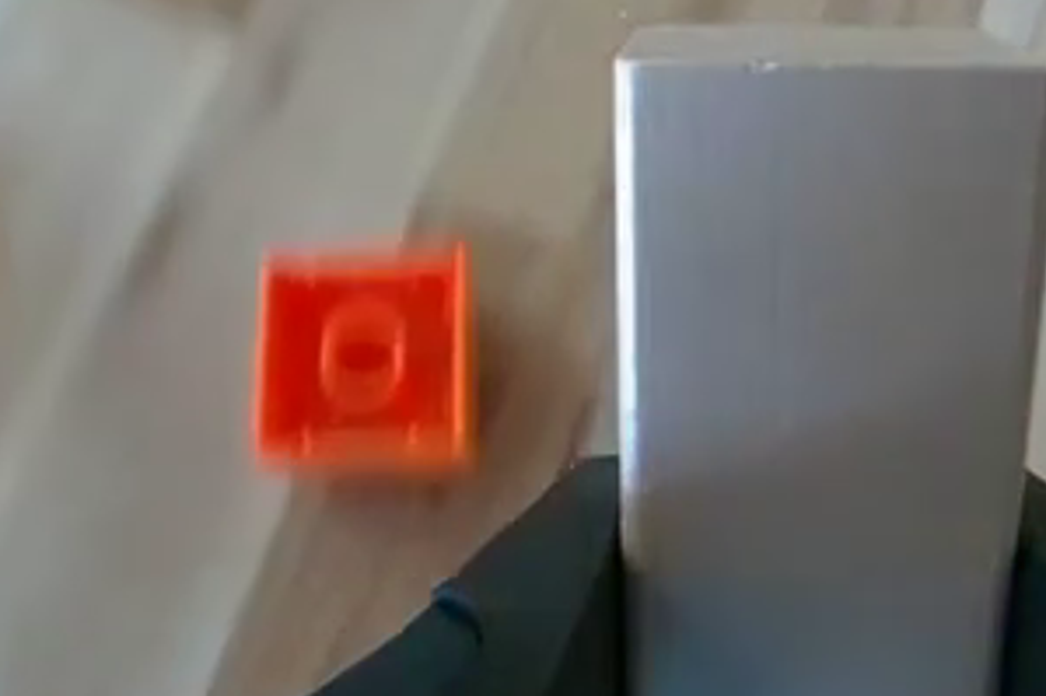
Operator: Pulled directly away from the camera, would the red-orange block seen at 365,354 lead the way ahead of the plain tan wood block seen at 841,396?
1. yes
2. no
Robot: 1.
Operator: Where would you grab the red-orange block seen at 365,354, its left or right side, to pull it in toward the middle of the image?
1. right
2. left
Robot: 1.
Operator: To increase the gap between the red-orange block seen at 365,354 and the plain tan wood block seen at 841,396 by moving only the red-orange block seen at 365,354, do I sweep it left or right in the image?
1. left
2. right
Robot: 1.
